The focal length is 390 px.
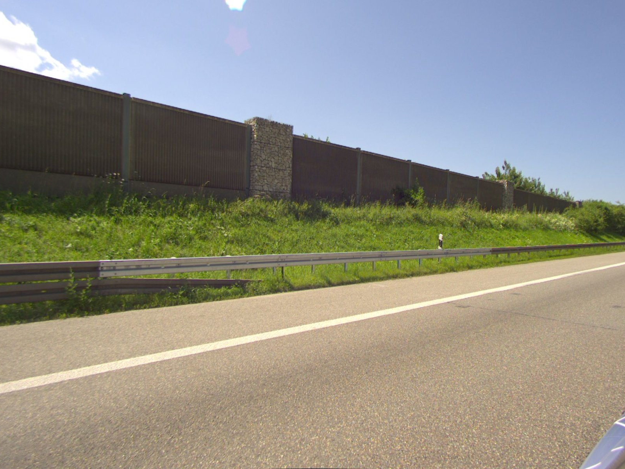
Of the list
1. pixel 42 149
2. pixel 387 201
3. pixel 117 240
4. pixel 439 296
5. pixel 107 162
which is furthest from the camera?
pixel 387 201

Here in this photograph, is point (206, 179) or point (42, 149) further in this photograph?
point (206, 179)

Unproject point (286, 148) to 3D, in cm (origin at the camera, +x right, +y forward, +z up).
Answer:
(-116, 1772, 378)

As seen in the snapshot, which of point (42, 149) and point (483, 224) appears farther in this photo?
point (483, 224)

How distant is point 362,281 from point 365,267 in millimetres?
1228

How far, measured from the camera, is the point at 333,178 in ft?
66.3

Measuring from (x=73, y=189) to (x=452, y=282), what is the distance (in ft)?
39.1

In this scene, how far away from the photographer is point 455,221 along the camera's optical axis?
24391 millimetres

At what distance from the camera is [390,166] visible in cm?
2331

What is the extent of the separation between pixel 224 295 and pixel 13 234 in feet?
18.1

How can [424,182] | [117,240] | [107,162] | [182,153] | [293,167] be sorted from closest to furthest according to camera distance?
[117,240] < [107,162] < [182,153] < [293,167] < [424,182]

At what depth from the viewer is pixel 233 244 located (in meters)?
13.2

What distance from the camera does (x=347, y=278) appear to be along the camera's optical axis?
11239 mm

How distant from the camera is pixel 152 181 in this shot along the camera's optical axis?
1400cm

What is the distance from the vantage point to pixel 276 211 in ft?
52.7

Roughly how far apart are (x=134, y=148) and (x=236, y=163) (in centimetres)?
410

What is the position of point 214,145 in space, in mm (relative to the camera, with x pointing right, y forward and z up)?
(-3927, 15612, 3422)

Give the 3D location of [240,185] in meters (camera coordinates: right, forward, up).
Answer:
(-3.05, 16.45, 2.01)

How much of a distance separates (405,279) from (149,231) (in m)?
7.85

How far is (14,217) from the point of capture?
9860mm

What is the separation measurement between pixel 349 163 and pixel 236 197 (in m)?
7.53

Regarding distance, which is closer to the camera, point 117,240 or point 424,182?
point 117,240

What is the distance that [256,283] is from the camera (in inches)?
371
